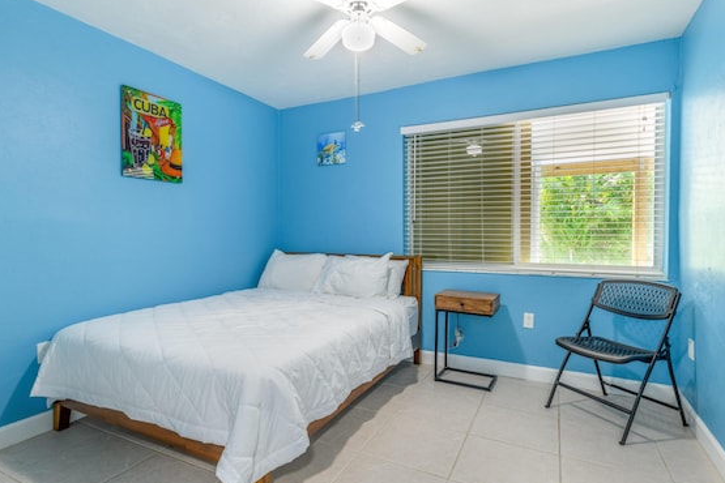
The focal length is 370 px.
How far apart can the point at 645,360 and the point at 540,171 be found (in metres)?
1.44

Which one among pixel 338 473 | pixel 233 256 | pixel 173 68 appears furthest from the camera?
pixel 233 256

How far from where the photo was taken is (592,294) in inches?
102

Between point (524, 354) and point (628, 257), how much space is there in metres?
1.01

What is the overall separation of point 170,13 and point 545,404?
3318mm

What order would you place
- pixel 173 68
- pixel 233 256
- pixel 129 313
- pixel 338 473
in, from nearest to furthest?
pixel 338 473 < pixel 129 313 < pixel 173 68 < pixel 233 256

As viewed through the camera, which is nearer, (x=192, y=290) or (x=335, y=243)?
(x=192, y=290)

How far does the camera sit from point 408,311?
287 centimetres

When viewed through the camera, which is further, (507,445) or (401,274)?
(401,274)

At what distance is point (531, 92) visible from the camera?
2766 mm

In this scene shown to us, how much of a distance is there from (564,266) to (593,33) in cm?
157

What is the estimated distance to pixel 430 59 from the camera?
2.71 metres

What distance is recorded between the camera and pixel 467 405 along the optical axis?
95.2 inches

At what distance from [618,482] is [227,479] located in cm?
166

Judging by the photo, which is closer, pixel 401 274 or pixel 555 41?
pixel 555 41

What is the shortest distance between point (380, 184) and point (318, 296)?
1.16 meters

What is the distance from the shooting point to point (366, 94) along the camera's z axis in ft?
11.2

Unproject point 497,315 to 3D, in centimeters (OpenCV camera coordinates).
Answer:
(106, 58, 289)

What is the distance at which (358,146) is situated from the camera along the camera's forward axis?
11.3 feet

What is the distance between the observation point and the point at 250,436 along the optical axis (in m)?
1.40

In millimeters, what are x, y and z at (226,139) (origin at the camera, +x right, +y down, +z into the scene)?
(-1194, -907, 3311)

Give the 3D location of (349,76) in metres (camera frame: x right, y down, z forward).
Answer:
(-0.10, -1.35, 3.02)

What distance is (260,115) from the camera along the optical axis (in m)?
3.69
